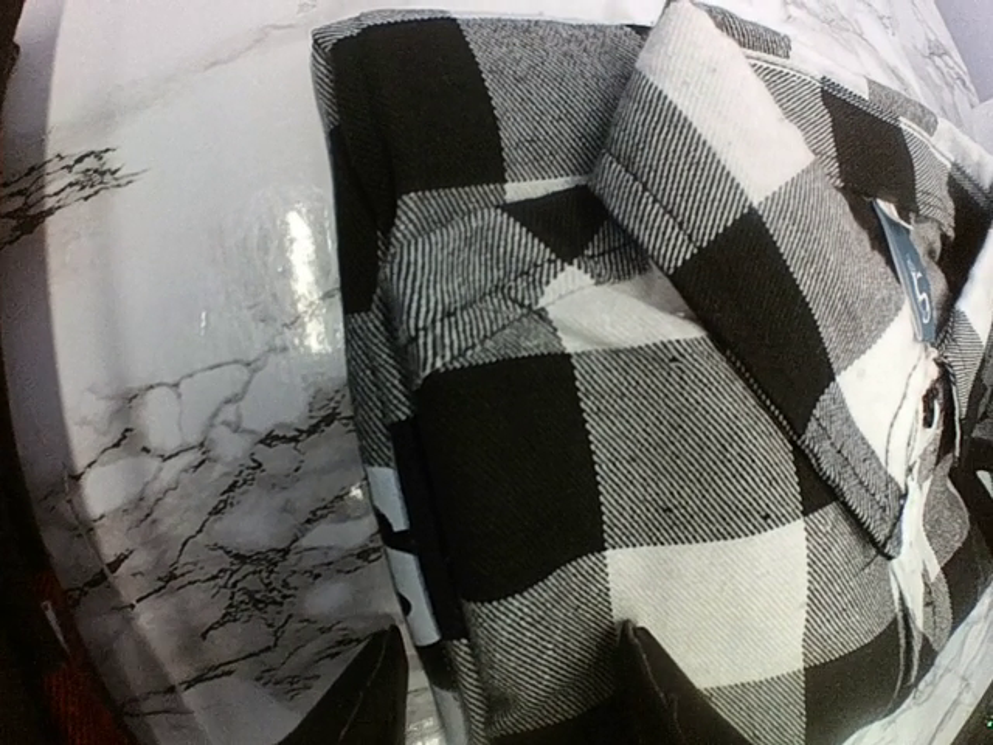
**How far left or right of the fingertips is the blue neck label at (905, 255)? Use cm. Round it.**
Right by 9 cm

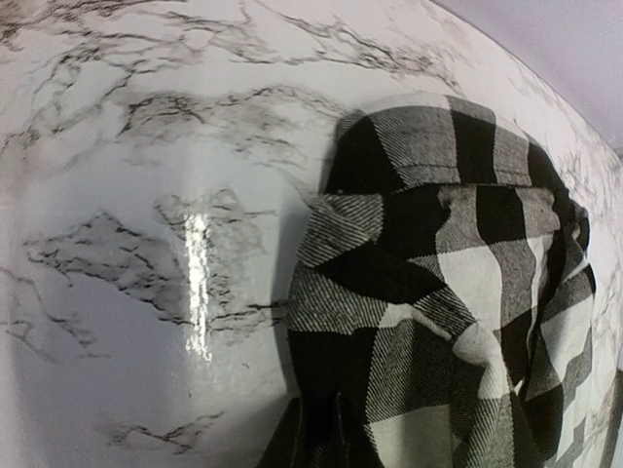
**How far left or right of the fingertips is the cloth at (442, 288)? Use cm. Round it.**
Right by 4 cm

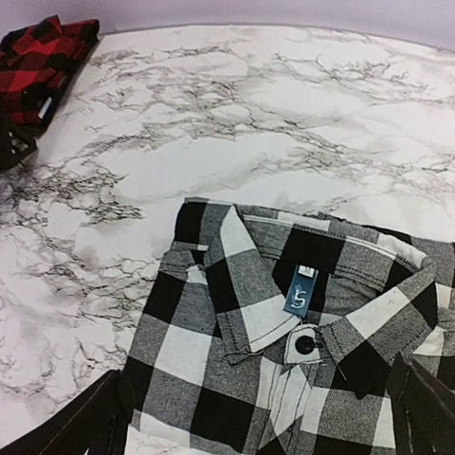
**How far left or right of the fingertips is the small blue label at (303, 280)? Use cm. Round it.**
Right by 4 cm

